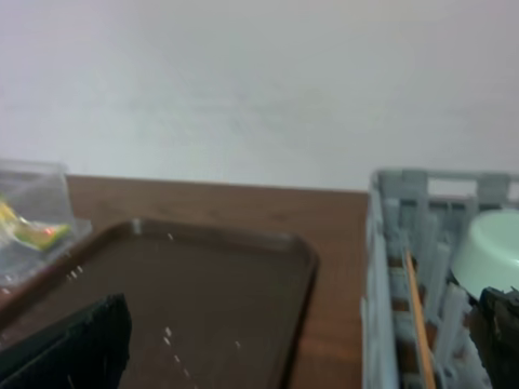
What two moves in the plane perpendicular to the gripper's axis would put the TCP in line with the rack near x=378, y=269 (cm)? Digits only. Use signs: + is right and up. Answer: 6.2, -9.1
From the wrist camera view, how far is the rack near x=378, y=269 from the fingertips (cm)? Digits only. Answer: 18.3
